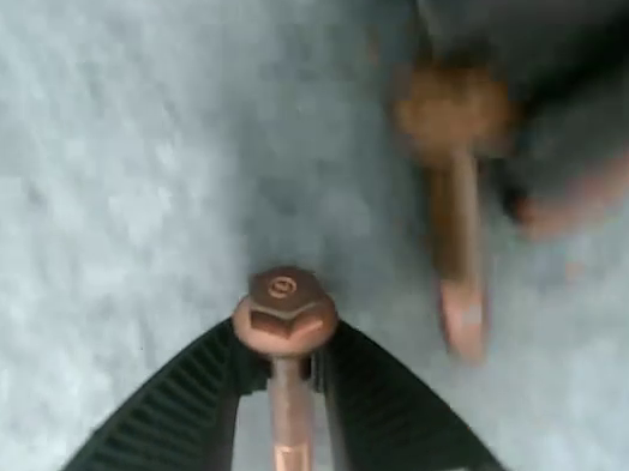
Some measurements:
> How far is the surface at (337, 424) from where the picture was taken? Tell me briefly.
Looks like 3.8 in.
> Is the surface at (333, 215) out past 2 in from the camera? Yes or no?
yes
> depth from camera for the surface at (343, 370)
Tell me briefly.
Around 4.2 in.
> I'd like the distance from the camera to the surface at (589, 331). Tell me briefly.
5.1 in.
> Determine the distance from the surface at (343, 370) to the surface at (96, 30). Tell me briefly.
The distance is about 3.0 in.
> I want the depth gap: how far behind the surface at (431, 107) is the surface at (437, 287)? Tell me briefly.
The surface at (437, 287) is farther by 1.6 in.
> What's the as-the-crow-flies distance from the surface at (437, 287) to the surface at (431, 107)? Tell me briefly.
Roughly 2.1 in.
